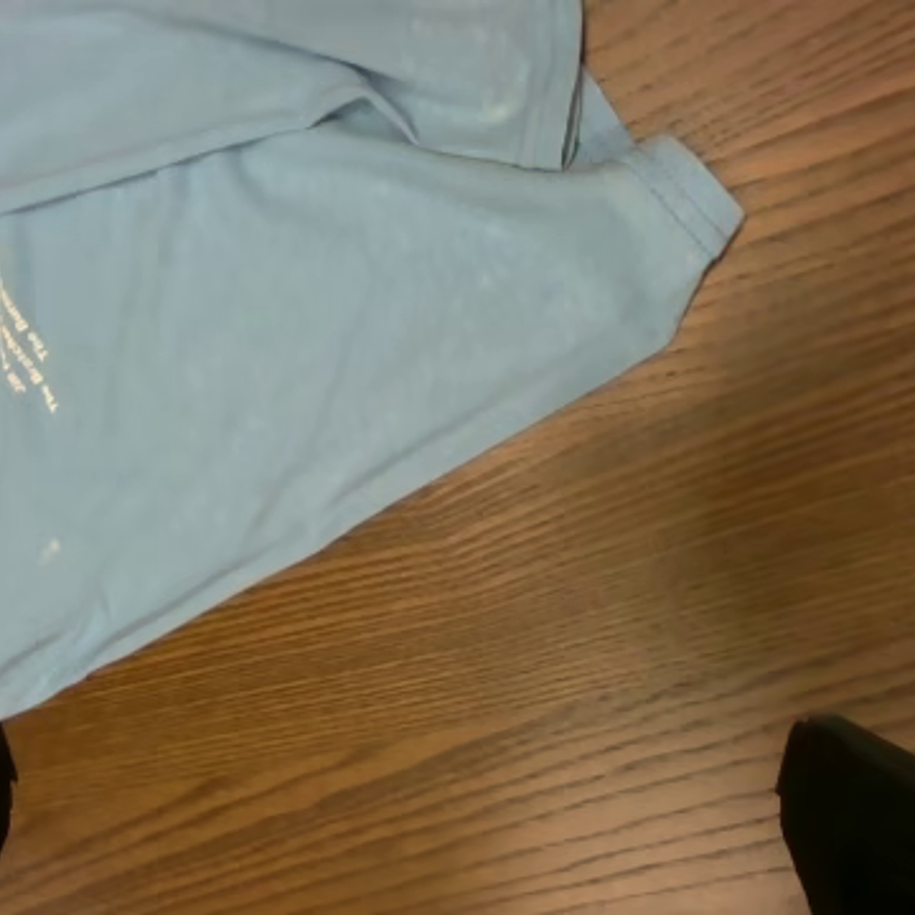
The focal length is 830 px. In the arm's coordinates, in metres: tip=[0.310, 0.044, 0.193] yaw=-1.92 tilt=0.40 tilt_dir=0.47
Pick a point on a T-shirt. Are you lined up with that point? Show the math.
T-shirt: pixel (123, 275)
Where the gripper would land: (568, 466)
Error right in the picture ≈ -0.178 m
Error up in the picture ≈ 0.066 m
Picture right, in the arm's axes = (cos(yaw), sin(yaw)) = (cos(-1.92), sin(-1.92)) = (-0.342, -0.940)
Picture up, in the arm's axes = (-sin(yaw), cos(yaw)) = (0.940, -0.342)
Move = error right × picture right + error up × picture up = -0.178 × (-0.342, -0.940) + 0.066 × (0.940, -0.342) = (0.123, 0.145) m
Target = tip + move = (0.310, 0.044) + (0.123, 0.145) = (0.433, 0.189) m
Length of the move = √(0.123² + 0.145²) = 0.190 m
Lined up (within 0.02 m)? 0.190 ≥ 0.02, so no
